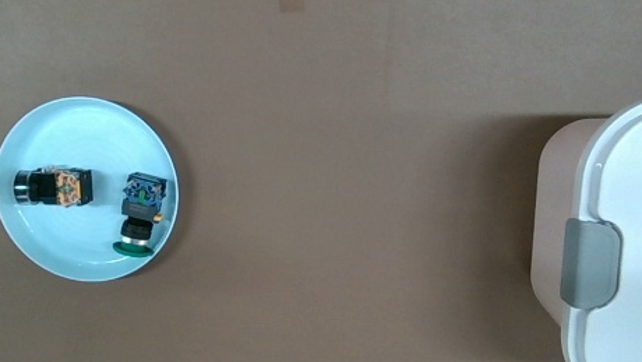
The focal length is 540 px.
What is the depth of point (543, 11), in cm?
50.1
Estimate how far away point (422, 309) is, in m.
0.552
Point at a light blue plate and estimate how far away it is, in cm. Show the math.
Pixel: (87, 133)
Edge pixels: (85, 98), (85, 280)
Size in the image = 280 − 98 = 182 px
Physical size ≈ 18.2 cm
Distance from the camera = focal length × physical size / size in the image = 540 × 18.2 / 182 = 54.0 cm
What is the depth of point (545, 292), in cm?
47.3
